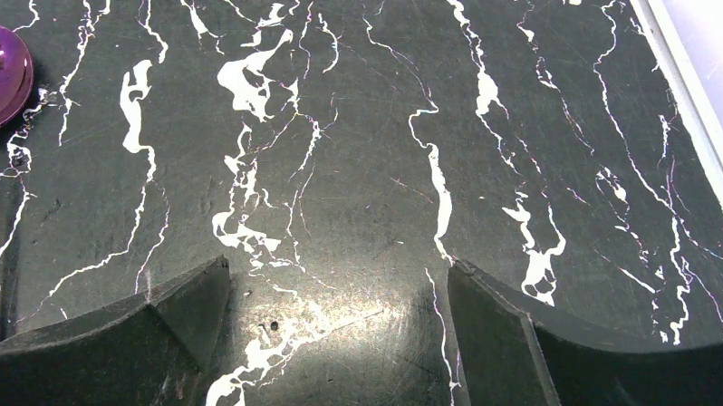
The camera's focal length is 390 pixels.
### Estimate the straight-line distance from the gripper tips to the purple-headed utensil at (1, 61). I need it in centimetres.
17.4

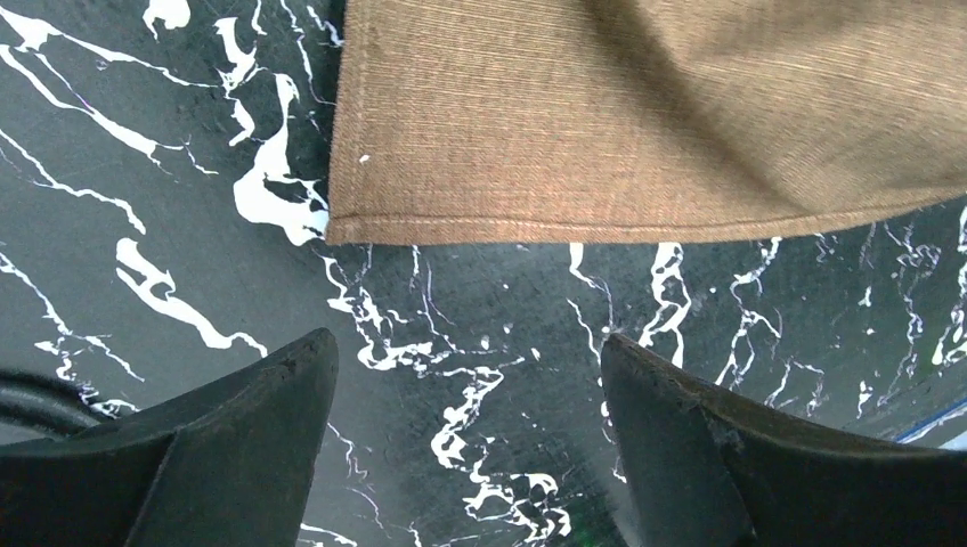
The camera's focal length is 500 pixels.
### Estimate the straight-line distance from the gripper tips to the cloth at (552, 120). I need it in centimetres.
8.7

